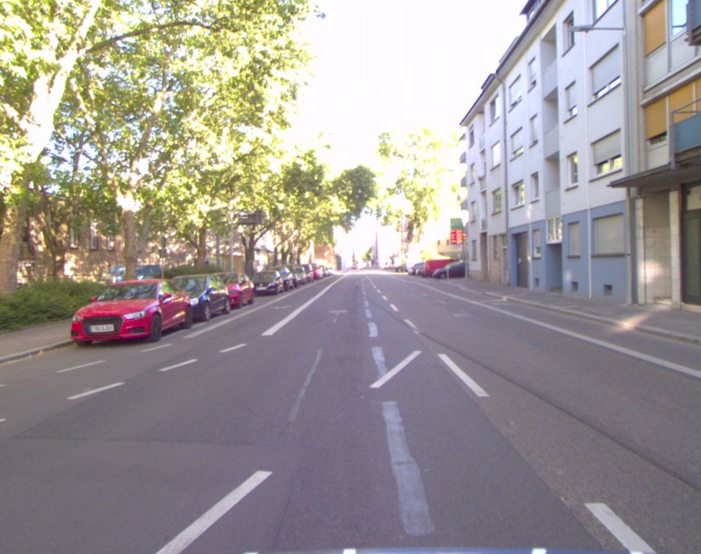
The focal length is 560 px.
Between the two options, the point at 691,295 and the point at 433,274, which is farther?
the point at 433,274

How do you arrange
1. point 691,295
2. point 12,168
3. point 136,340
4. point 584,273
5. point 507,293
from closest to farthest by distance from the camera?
point 136,340
point 12,168
point 691,295
point 584,273
point 507,293

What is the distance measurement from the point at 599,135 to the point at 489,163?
17346 mm

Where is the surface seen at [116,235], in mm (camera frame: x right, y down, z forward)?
(-20047, -3627, 48048)

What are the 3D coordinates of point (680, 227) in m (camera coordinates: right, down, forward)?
(8.86, -1.33, 15.03)

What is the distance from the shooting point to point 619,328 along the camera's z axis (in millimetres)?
13754

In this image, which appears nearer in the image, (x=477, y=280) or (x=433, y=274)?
(x=477, y=280)

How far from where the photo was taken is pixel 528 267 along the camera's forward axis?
30034 millimetres

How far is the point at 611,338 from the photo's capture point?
12.3 metres

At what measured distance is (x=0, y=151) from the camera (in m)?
13.1

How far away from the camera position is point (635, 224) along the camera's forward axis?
57.3 feet

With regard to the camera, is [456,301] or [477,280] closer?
[456,301]

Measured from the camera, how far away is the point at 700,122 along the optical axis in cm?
1179

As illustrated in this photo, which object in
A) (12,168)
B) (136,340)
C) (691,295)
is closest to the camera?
(136,340)

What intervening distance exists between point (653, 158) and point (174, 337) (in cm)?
1455

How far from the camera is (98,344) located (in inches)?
464

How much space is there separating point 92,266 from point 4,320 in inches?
1574

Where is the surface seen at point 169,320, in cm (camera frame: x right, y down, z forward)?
(-436, 103, 1352)

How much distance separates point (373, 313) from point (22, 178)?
10.9 meters

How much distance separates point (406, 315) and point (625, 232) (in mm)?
7660

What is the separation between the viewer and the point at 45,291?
18.5 meters

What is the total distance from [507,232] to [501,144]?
5430 millimetres

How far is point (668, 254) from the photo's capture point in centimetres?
1682
